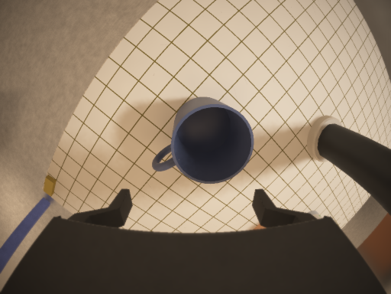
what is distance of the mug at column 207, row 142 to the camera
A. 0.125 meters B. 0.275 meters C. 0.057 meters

B.

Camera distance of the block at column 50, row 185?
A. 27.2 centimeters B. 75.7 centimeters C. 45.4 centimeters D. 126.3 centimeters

A.

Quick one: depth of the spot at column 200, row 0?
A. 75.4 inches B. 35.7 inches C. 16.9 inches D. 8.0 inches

D.

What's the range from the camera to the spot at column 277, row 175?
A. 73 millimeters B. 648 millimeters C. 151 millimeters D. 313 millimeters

D.

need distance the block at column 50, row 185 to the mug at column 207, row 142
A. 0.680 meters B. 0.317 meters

B.

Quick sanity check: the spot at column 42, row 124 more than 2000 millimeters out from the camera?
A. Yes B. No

B.

